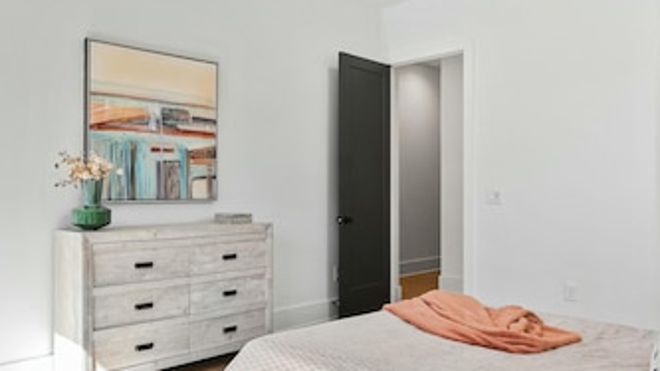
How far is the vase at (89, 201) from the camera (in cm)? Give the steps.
Endpoints: (90, 179), (90, 230)
Actual size ≈ 28.9 cm
Size in the image = 230 - 179 = 51 px
Focal length ≈ 600 px
Distance = focal length × actual size / size in the image = 600 × 28.9 / 51 = 340.0 cm
